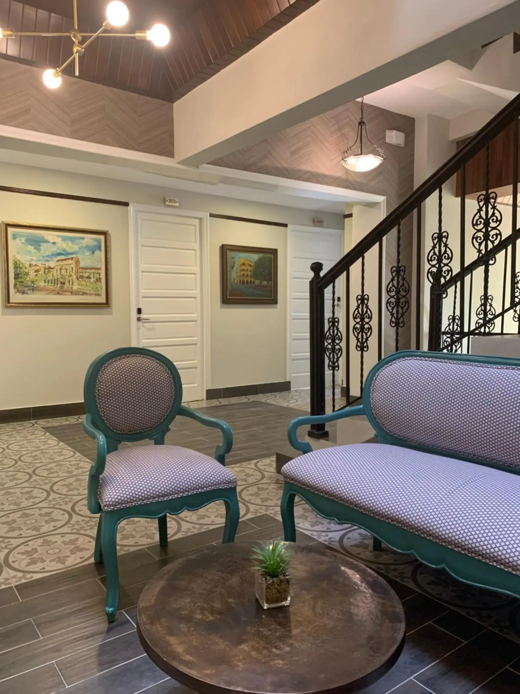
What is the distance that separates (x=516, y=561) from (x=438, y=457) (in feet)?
2.39

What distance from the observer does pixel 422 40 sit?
2363mm

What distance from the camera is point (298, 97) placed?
309 cm

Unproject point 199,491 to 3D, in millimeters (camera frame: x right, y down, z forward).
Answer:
(-246, 589, 2031)

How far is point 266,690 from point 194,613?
321 mm

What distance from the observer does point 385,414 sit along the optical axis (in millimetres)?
2445

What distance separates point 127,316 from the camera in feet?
19.4

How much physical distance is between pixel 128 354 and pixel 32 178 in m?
3.67

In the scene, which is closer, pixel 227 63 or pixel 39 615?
pixel 39 615

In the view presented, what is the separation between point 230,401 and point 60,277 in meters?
2.55

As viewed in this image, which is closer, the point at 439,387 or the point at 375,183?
the point at 439,387

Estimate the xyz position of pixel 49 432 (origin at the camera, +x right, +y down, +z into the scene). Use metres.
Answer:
(-2.08, 0.84, 4.91)

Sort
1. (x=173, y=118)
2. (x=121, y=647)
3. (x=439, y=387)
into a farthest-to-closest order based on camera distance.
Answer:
(x=173, y=118) > (x=439, y=387) > (x=121, y=647)

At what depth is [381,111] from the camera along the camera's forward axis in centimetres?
528

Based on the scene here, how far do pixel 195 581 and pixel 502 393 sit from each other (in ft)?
4.63

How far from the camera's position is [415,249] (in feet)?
18.7

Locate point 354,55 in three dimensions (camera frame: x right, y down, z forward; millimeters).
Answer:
(516, -1584, 2703)

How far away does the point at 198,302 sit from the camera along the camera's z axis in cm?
644

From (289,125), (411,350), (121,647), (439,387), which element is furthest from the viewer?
(289,125)

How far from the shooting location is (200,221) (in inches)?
251

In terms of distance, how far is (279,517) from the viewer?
2.85 meters

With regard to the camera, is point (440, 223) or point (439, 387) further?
point (440, 223)

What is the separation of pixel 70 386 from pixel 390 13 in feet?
15.4
